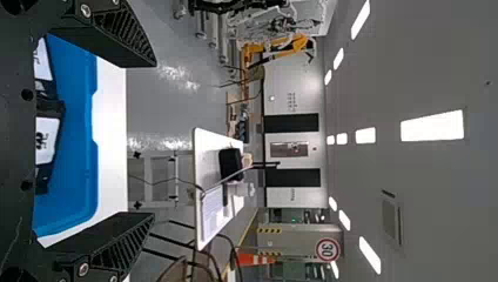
Input: Tell me if the round red-rimmed sign at (327, 250) would slide into a 0.2 meters opening without touching the sides. (yes/no)
Output: No
